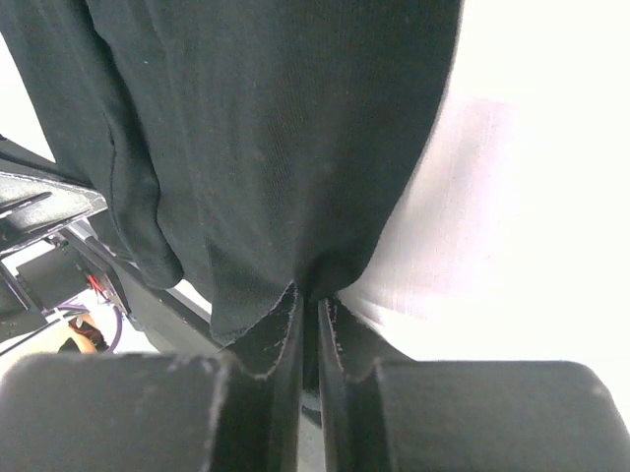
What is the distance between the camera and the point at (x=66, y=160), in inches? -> 9.8 in.
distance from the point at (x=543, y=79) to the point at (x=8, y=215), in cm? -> 30.8 cm.
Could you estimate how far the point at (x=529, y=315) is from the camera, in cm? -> 11.3 cm.
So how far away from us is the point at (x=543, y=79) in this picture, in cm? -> 8.1 cm.
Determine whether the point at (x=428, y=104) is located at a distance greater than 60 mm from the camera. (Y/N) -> Y.
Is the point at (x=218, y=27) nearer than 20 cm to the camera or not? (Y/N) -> Y.
